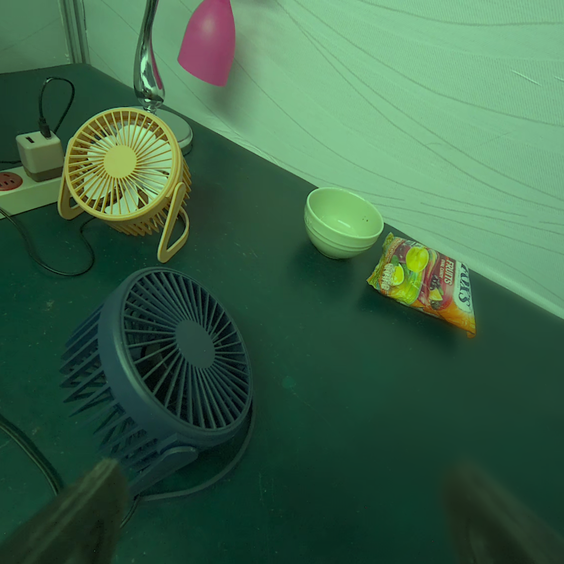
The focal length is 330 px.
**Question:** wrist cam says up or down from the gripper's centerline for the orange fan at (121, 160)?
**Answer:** up

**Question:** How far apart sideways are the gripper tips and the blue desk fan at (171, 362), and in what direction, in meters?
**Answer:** 0.075 meters left

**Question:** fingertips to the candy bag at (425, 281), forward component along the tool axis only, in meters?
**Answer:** about 0.360 meters

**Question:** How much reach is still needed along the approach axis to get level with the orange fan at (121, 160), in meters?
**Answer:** about 0.342 meters

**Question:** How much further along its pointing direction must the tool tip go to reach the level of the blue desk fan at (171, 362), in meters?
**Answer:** about 0.118 meters

